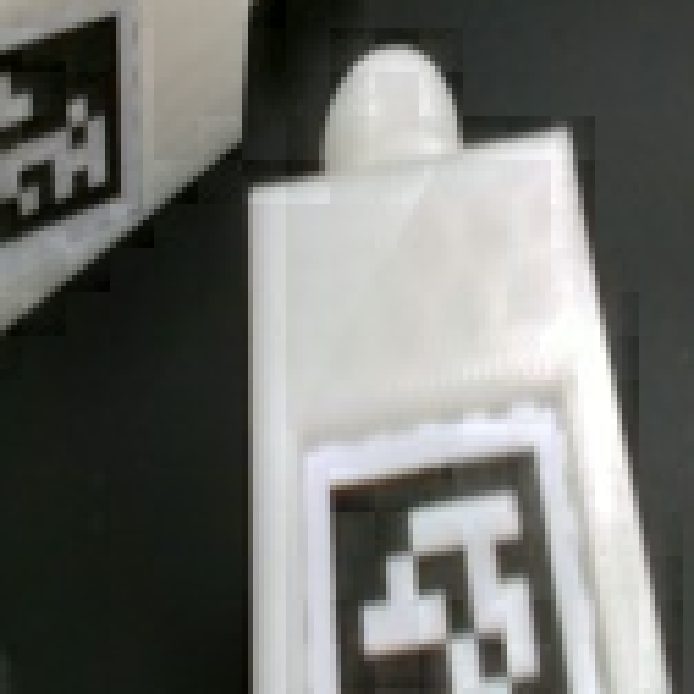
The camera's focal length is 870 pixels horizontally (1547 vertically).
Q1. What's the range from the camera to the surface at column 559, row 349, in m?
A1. about 0.09 m

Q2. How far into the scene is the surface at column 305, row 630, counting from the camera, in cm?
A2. about 8 cm

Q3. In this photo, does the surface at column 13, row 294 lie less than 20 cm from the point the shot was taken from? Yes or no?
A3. yes

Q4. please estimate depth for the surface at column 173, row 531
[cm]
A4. about 12 cm

